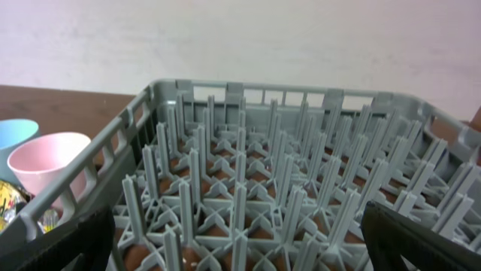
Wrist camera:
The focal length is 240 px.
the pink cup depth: 28 cm.
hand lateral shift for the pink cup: 23 cm left.
